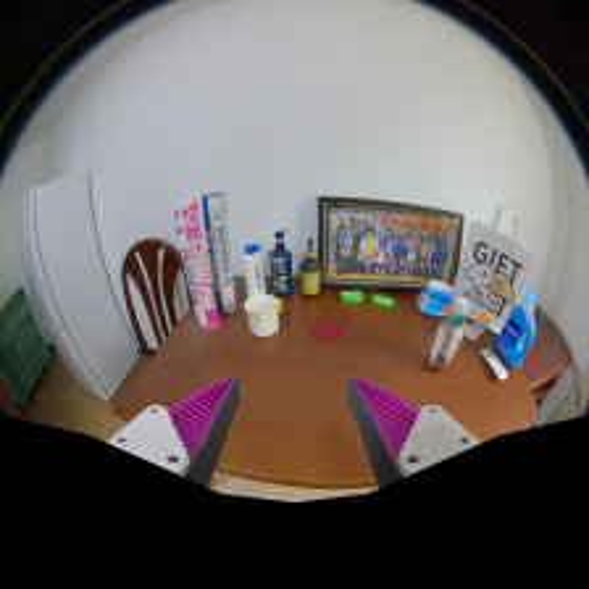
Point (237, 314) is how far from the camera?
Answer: 29.4 in
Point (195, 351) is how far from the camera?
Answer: 23.2 in
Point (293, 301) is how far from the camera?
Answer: 31.8 in
